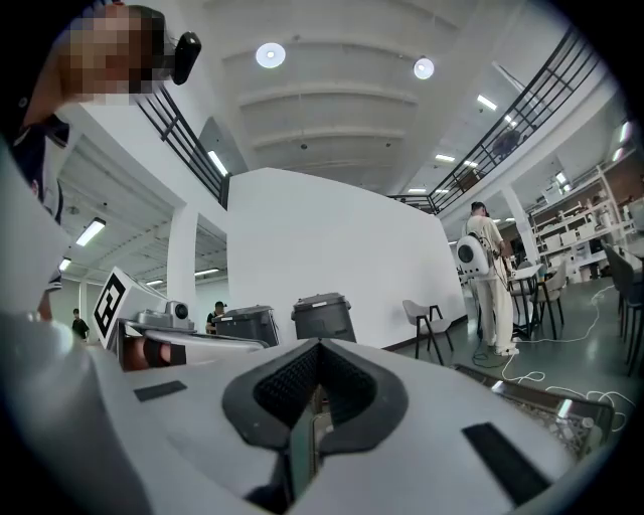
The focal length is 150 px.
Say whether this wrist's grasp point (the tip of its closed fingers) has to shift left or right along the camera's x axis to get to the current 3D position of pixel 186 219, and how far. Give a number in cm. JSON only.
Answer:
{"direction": "left", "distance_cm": 146.5}

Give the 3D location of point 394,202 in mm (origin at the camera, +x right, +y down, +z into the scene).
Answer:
(1305, -1052, 2451)

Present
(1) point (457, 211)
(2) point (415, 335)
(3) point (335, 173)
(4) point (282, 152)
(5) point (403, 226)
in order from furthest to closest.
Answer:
(3) point (335, 173) > (4) point (282, 152) > (1) point (457, 211) > (5) point (403, 226) > (2) point (415, 335)

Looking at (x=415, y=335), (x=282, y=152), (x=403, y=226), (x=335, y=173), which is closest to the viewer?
(x=415, y=335)

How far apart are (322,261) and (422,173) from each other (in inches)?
270.67

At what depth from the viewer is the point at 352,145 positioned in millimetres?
4532

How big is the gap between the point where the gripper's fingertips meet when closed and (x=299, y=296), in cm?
198.1

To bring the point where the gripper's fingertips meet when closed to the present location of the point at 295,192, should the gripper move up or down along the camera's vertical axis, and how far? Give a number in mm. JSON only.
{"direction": "up", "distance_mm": 1186}

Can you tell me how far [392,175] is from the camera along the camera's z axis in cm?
599.1

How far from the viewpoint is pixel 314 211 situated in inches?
89.97

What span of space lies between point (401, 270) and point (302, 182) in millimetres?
2167

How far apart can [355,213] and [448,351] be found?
235.2cm

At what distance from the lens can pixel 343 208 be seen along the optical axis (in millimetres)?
2333

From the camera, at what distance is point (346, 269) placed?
2.14m

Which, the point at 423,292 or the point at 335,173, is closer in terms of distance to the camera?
the point at 423,292

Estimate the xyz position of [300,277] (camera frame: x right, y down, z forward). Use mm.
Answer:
(-293, 214, 2073)

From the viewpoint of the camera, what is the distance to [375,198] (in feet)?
7.96

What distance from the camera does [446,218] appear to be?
12.782 ft

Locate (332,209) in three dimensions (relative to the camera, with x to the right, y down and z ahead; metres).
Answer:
(0.172, -0.820, 2.315)

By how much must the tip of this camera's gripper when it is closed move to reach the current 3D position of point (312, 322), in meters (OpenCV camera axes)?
(-0.076, 0.496, 1.210)

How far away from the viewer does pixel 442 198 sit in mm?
4464

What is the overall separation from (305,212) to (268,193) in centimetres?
74.0

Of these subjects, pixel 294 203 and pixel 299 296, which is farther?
pixel 294 203

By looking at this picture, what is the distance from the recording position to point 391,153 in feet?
16.44

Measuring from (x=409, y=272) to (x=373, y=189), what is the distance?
639.2 cm

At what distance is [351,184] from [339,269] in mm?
5879

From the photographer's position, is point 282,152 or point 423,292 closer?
point 423,292
